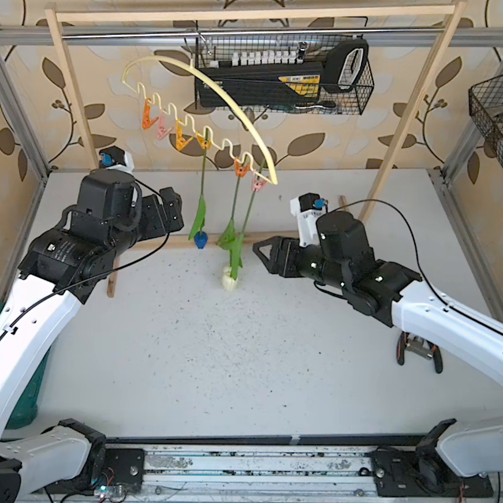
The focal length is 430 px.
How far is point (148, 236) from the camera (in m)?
0.643
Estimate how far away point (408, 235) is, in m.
0.683
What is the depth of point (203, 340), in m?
0.919
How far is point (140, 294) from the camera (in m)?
0.992
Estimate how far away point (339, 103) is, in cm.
91.2
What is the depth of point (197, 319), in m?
0.951
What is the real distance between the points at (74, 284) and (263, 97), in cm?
57.7
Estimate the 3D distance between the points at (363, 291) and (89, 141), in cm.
53.6
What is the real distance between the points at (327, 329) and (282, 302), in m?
0.113
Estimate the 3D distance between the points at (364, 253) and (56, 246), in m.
0.422
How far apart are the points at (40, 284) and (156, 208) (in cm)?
21.2
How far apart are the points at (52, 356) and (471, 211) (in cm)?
113.9
